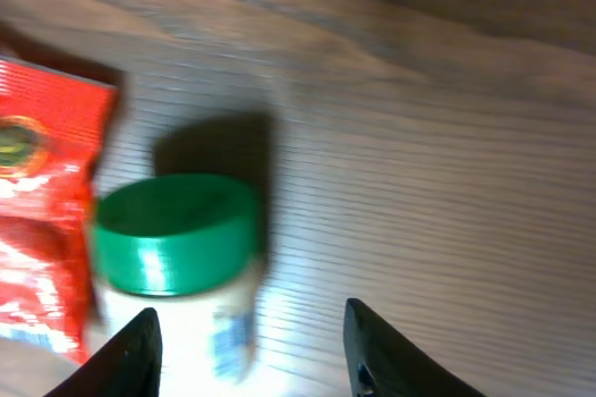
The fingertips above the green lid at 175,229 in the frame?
No.

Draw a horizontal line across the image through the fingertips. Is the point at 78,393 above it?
No.

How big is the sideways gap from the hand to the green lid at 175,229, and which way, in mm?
I'd say 24 millimetres left.

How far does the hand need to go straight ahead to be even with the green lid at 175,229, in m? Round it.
0.04 metres forward.

